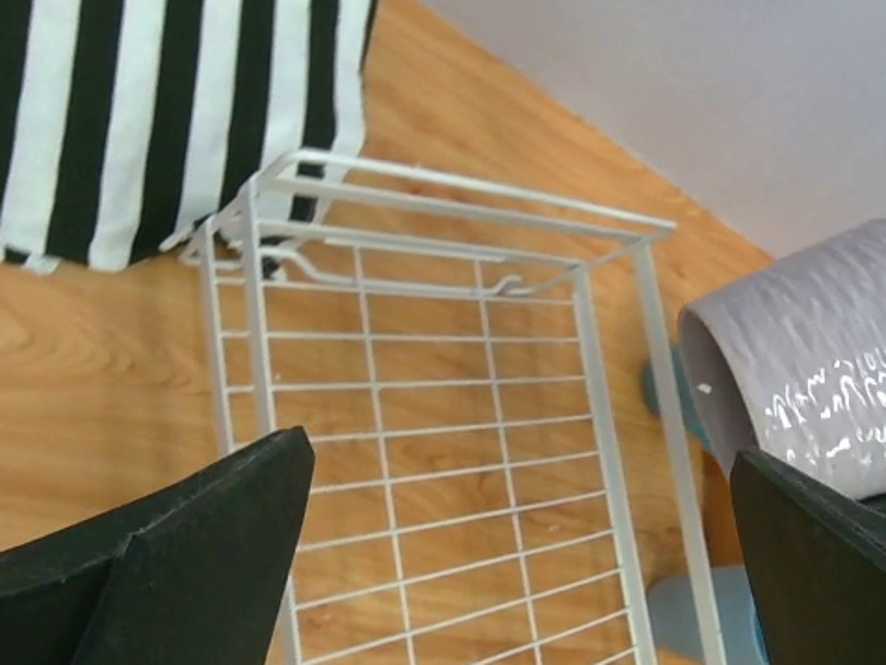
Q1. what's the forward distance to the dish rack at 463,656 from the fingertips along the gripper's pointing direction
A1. 6.8cm

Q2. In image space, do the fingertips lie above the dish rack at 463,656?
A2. yes

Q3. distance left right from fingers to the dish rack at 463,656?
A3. left: 3.7cm

